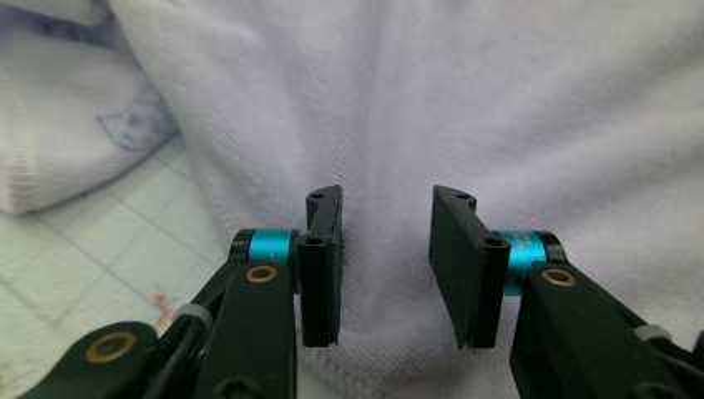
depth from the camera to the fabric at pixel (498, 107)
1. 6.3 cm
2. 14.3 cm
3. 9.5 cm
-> 2. 14.3 cm
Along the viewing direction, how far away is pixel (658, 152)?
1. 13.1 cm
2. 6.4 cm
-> 1. 13.1 cm
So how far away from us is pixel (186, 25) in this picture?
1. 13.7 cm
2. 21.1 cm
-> 1. 13.7 cm
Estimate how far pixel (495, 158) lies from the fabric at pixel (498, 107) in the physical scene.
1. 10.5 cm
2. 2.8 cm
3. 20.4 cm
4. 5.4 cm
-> 2. 2.8 cm
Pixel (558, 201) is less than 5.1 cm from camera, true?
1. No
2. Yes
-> 1. No
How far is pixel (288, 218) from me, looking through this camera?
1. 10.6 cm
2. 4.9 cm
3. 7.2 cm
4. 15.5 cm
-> 1. 10.6 cm
